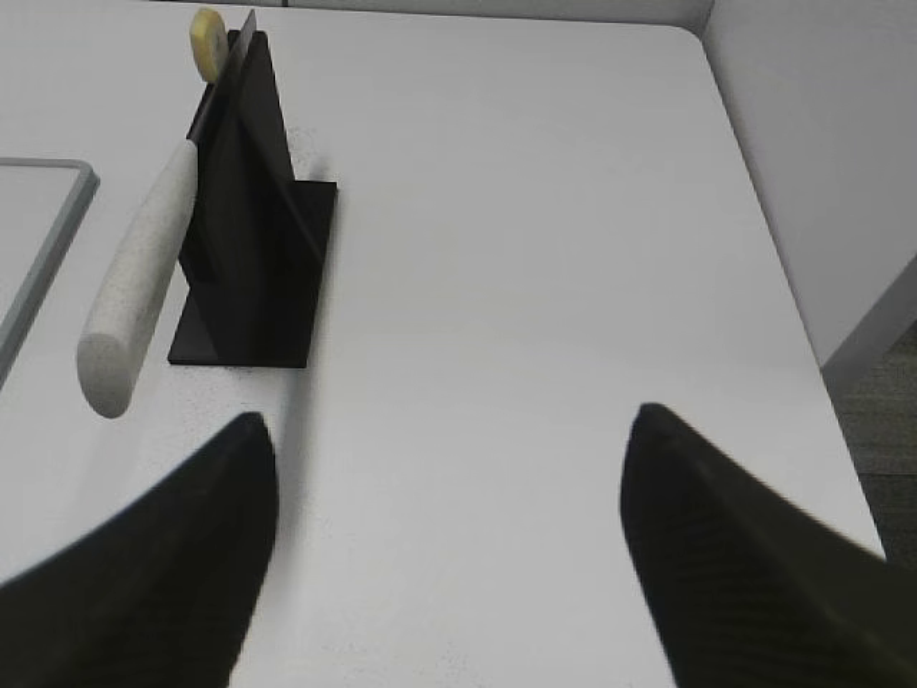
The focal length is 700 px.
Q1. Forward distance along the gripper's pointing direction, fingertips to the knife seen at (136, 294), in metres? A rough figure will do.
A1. 0.13 metres

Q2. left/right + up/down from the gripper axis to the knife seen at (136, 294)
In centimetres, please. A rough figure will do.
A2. Left: 11 centimetres / down: 2 centimetres

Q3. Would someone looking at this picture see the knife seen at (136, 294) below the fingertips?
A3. No

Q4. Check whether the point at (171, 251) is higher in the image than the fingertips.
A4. Yes

